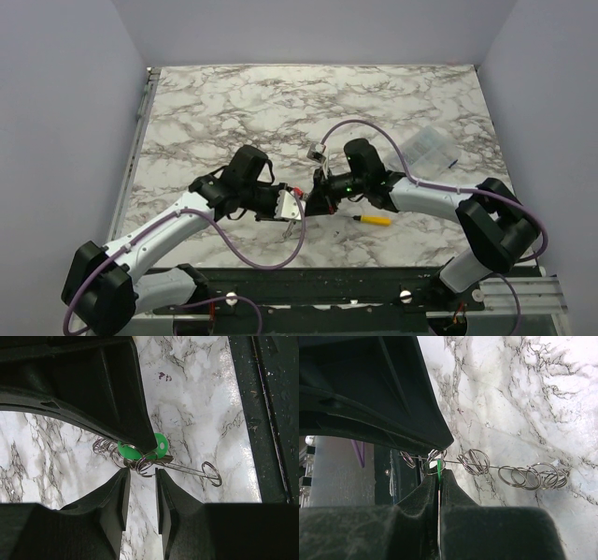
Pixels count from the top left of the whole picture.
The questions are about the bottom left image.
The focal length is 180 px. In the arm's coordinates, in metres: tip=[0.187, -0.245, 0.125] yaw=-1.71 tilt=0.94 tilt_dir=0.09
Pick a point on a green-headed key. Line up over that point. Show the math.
Green-headed key: at (134, 451)
Where the gripper would land: (143, 473)
Error right in the image ≈ -0.003 m
Error up in the image ≈ 0.018 m
Image right, in the arm's axes = (cos(yaw), sin(yaw)) = (cos(-1.71), sin(-1.71)) = (-0.139, -0.990)
Image up, in the arm's axes = (-sin(yaw), cos(yaw)) = (0.990, -0.139)
Move = error right · image right + error up · image up = -0.003 · (-0.139, -0.990) + 0.018 · (0.990, -0.139) = (0.018, 0.000) m
Target = tip + move = (0.187, -0.245) + (0.018, 0.000) = (0.205, -0.245) m
Length of the move = √(0.018² + 0.000²) = 0.018 m
Already lined up (within 0.02 m)? 0.018 < 0.02, so yes
